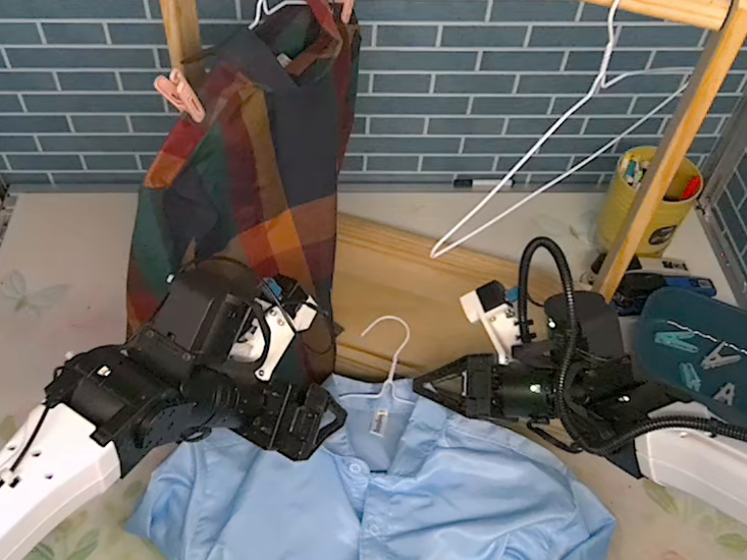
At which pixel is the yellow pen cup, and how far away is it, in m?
(636, 171), 1.083 m
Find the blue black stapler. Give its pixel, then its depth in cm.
(629, 299), 106.7 cm
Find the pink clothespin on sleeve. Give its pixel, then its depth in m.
(176, 93), 0.664 m
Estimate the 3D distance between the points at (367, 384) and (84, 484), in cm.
44.5
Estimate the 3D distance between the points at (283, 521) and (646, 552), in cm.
44.0
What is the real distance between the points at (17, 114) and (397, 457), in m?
0.792
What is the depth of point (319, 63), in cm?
78.9
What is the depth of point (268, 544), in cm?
73.7
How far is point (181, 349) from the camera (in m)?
0.570
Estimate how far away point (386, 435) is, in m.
0.837
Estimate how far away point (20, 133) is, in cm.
118.6
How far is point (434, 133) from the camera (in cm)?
118.9
